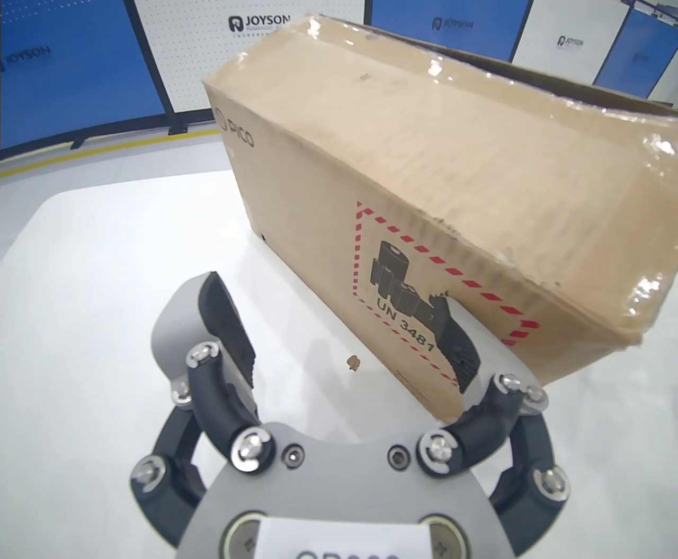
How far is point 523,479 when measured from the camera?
6.2 cm

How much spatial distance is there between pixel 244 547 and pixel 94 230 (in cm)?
43.8

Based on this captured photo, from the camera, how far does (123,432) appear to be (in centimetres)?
18.8

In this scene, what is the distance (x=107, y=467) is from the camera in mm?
173

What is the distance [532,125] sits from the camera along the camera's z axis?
0.114m

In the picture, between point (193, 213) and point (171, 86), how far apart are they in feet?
6.633

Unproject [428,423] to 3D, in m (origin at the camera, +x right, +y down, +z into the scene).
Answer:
(0.067, 0.116, 0.201)

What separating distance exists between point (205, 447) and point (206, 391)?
0.169m

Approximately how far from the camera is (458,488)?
54 mm

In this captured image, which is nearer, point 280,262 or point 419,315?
point 419,315

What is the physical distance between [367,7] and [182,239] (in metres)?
2.349

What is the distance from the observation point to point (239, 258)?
300 mm

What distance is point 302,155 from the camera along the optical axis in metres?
0.142

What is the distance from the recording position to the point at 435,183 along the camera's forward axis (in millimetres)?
107

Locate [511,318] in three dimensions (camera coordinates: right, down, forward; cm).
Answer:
(6.5, 1.5, 9.7)

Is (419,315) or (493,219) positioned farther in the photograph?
(419,315)

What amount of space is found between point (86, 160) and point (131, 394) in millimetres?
2198

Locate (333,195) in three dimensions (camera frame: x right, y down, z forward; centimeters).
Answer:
(-0.6, -4.8, 14.1)

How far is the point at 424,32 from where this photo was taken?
1869 mm

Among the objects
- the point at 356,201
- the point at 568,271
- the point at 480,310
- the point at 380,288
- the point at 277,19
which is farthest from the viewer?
the point at 277,19

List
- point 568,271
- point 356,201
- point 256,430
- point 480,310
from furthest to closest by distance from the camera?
point 356,201 → point 480,310 → point 568,271 → point 256,430

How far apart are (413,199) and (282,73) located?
5.58 inches

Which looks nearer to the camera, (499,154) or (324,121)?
(499,154)
